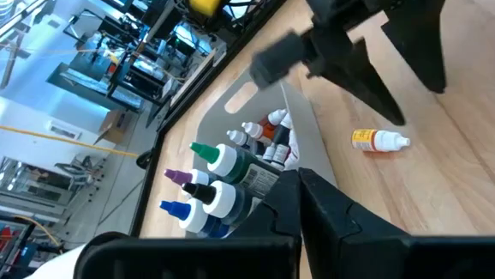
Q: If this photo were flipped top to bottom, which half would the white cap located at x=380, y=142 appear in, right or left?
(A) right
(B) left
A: A
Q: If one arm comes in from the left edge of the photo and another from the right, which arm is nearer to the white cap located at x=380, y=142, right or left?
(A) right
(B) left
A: A
